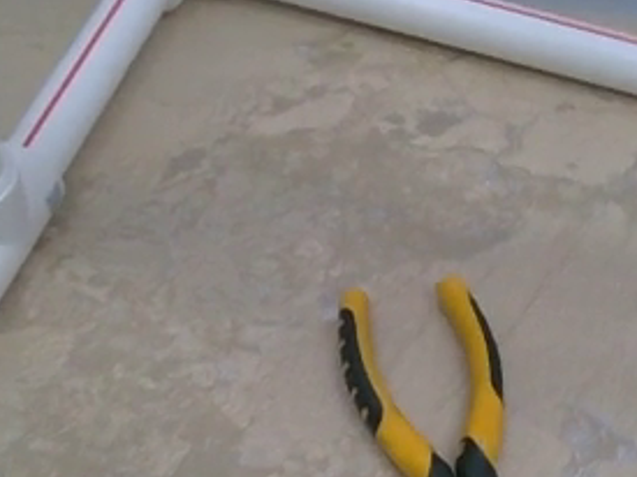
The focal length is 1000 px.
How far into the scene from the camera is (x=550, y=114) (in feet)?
1.53

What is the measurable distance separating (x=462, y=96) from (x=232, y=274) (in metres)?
0.15

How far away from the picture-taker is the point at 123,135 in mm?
446

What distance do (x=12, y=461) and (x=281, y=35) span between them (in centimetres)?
24.2

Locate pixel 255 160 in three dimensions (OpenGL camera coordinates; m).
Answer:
(-0.026, 0.032, -0.440)

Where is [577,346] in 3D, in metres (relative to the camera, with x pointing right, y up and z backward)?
(0.103, -0.043, -0.385)

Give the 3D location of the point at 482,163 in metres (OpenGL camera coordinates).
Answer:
(0.074, 0.033, -0.445)

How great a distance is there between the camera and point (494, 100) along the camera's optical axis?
1.540 ft

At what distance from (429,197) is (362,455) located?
12.7 centimetres

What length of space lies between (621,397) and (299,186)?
16.0 cm

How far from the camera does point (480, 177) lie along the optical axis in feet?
1.44

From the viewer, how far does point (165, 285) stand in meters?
0.40

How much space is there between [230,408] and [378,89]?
0.18 m

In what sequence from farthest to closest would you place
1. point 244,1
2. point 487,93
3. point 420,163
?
point 244,1 > point 487,93 > point 420,163

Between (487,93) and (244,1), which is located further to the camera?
(244,1)

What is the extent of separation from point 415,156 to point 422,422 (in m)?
0.13

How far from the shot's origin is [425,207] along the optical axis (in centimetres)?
42.7

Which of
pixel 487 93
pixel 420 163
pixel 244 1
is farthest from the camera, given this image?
pixel 244 1

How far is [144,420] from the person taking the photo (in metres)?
0.36

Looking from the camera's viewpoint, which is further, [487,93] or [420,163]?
[487,93]

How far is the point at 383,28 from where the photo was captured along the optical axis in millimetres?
496

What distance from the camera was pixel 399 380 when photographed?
0.37m
